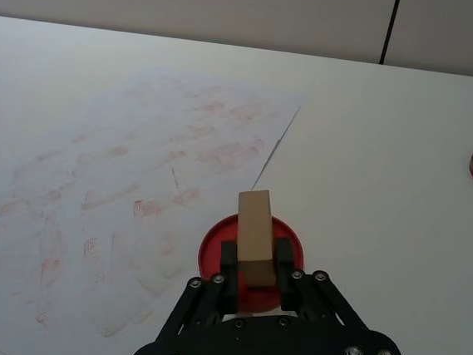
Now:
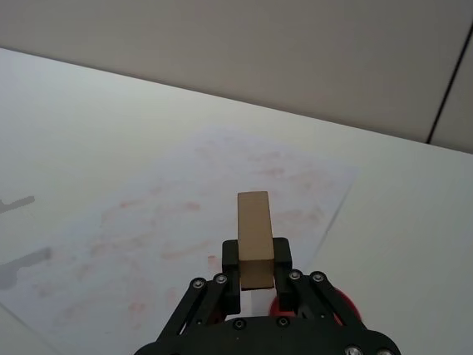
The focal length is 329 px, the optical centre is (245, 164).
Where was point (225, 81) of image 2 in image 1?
[159, 16]
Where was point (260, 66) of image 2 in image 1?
out of view
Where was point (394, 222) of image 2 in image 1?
[341, 145]
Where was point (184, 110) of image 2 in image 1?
[115, 53]
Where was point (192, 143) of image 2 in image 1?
[122, 86]
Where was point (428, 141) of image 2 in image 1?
[381, 61]
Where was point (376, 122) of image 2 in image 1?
[324, 46]
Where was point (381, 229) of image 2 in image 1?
[327, 153]
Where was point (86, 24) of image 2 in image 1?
out of view
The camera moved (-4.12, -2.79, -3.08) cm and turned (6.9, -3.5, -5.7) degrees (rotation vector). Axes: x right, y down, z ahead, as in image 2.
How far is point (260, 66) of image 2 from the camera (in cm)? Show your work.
Match in image 1: out of view, so can't triangulate
Estimated depth ≈ 46.0 cm
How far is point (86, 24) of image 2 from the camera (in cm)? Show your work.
Match in image 1: out of view, so can't triangulate
Estimated depth ≈ 55.3 cm
